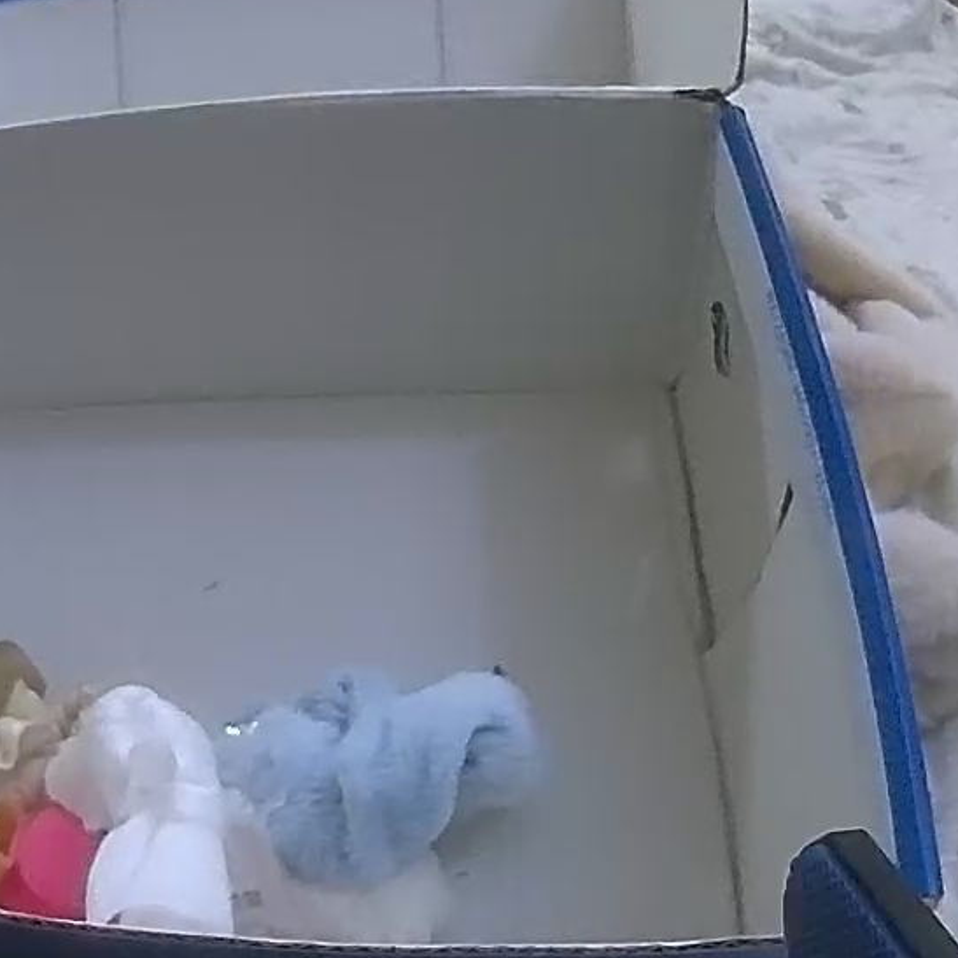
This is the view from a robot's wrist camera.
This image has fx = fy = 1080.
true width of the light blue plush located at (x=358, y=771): 7 cm
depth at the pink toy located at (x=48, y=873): 26 cm
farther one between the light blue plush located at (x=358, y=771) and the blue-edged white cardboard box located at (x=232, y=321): The blue-edged white cardboard box
